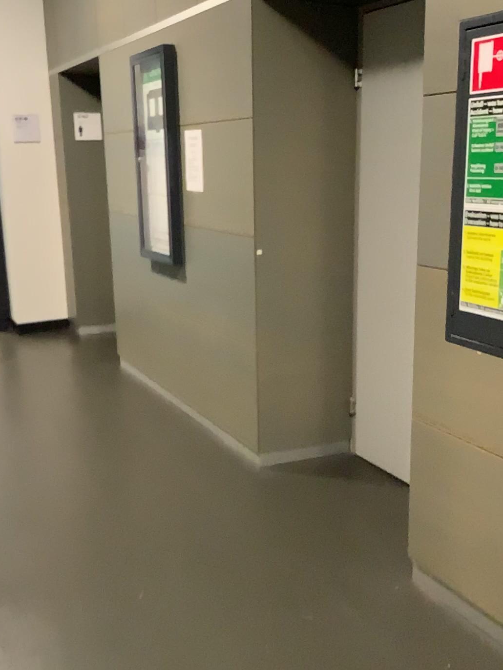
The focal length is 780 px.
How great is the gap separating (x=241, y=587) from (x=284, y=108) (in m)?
1.95

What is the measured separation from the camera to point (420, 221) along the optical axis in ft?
8.07

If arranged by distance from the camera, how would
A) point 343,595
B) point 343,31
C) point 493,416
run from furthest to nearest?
1. point 343,31
2. point 343,595
3. point 493,416

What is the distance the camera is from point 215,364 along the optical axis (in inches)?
156

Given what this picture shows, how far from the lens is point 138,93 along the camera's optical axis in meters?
4.61

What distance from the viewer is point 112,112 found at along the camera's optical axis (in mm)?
4829

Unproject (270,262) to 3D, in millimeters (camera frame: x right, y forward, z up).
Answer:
(81, 3466, 321)

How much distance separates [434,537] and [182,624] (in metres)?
0.85

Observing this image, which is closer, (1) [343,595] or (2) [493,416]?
(2) [493,416]

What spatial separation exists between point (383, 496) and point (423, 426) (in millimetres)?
950

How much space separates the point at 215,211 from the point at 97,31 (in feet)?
6.41

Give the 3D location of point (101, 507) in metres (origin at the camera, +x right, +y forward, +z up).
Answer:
(-0.64, 3.30, -0.73)

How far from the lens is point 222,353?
3861mm

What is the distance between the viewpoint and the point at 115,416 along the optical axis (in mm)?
4463

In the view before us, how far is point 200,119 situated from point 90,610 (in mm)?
2315

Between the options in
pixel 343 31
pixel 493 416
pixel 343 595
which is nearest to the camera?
pixel 493 416

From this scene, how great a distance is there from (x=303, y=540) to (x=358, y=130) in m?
1.78

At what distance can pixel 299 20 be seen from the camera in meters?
3.30

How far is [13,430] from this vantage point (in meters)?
4.24

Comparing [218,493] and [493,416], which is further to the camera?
[218,493]

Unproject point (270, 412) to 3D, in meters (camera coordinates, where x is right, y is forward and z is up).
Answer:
(0.08, 3.61, -0.36)

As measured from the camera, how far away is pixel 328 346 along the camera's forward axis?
12.2 ft

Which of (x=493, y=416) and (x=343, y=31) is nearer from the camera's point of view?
(x=493, y=416)
